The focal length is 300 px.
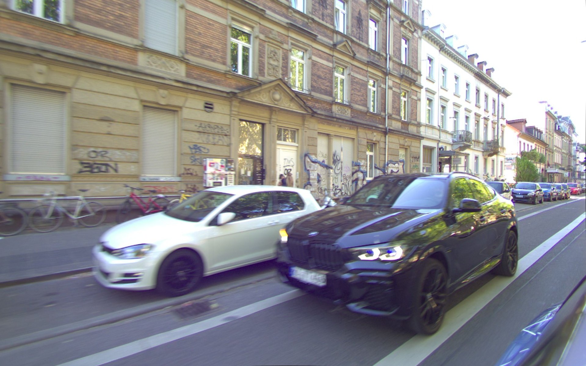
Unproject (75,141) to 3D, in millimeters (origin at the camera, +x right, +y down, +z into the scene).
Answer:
(-6033, -1034, 8548)

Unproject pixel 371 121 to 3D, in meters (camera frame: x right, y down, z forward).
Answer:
(5.00, -3.39, 18.29)

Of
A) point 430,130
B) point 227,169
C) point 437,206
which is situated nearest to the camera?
point 437,206

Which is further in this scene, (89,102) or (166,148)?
(166,148)

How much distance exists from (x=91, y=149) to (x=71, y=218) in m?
1.97

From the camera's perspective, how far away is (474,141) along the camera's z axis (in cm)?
2738

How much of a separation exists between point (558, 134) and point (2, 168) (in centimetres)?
8671

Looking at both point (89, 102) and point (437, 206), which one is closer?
point (437, 206)

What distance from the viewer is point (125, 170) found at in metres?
9.41

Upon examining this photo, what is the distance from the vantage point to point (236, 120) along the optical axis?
12.0m

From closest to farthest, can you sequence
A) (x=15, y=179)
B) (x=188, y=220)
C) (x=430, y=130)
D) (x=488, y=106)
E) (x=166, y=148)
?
(x=188, y=220) → (x=15, y=179) → (x=166, y=148) → (x=430, y=130) → (x=488, y=106)

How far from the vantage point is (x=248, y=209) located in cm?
586

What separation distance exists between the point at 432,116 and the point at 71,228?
79.2 feet

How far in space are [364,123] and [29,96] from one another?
581 inches

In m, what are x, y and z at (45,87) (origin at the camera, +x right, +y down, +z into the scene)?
(-6.63, -2.40, 8.25)

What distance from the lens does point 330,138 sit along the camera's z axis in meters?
16.1

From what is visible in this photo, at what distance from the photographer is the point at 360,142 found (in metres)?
17.5

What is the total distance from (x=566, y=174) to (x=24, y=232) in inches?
3878

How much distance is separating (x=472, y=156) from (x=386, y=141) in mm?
16019

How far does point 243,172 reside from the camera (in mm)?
14640

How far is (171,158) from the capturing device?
34.9 ft

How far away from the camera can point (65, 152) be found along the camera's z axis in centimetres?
864

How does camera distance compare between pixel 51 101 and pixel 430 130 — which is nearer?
pixel 51 101
